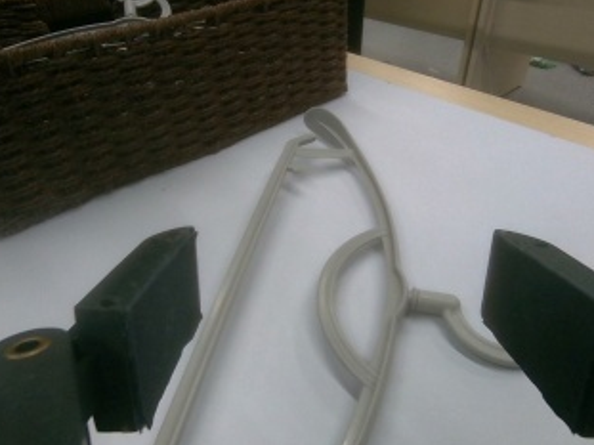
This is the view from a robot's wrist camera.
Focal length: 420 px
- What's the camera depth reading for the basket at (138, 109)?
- Approx. 0.330 m.
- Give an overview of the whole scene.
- A thin, light grey plastic item with straight and curved parts lies on a white surface. A dark brown woven basket sits behind it on the left, and dark gripper fingers show at both sides of the view.
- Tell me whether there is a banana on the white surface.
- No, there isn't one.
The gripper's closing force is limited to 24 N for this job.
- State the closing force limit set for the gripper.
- 24 N
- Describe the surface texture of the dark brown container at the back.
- It has a woven, wicker-like texture.
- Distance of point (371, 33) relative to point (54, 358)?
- Approx. 2.984 m.
